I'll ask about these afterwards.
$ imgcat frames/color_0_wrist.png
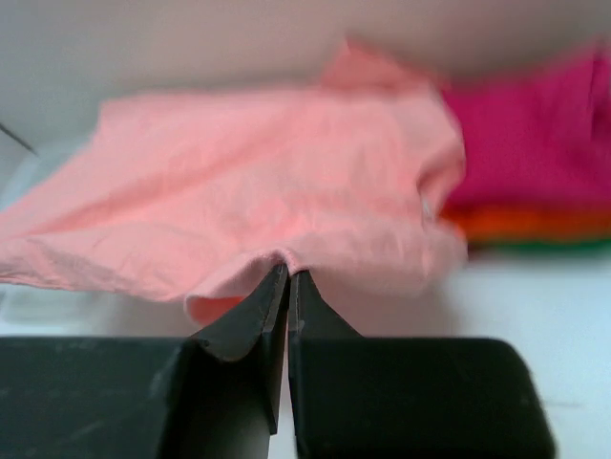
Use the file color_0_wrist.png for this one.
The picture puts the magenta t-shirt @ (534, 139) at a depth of 39.7 cm.
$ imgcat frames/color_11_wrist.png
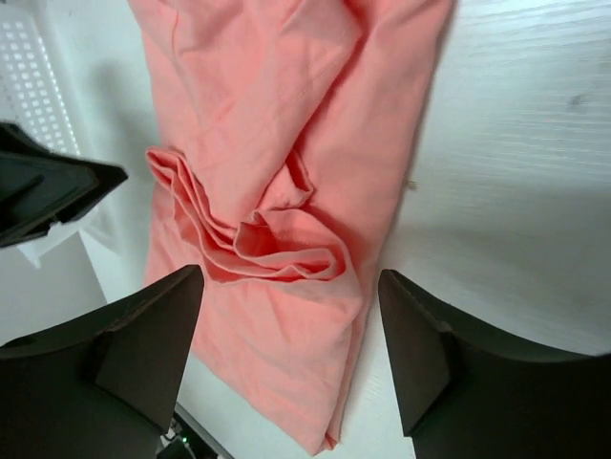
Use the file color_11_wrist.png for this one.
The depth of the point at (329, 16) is 16.6 cm.
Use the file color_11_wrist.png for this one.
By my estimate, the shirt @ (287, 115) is 19.8 cm from the camera.
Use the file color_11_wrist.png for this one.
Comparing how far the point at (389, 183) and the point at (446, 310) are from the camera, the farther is the point at (389, 183).
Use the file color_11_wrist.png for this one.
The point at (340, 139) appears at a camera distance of 19.2 cm.
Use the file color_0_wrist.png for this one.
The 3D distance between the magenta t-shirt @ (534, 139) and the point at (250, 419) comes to 44.0 cm.
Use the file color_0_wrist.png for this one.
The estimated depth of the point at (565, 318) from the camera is 41.1 cm.
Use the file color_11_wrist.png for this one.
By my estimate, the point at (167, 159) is 32.5 cm from the camera.
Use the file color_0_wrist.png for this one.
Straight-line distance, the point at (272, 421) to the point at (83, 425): 7.9 cm.
